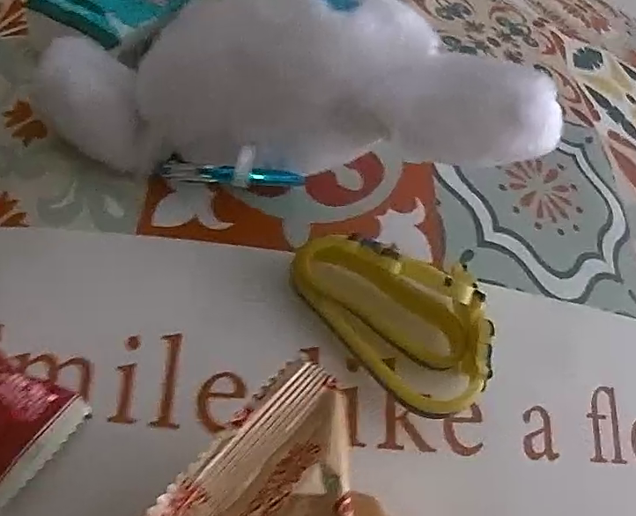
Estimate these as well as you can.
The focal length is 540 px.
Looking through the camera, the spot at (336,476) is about 0.095 metres away.
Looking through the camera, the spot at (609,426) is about 0.153 metres away.
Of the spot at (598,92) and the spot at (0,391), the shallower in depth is the spot at (0,391).
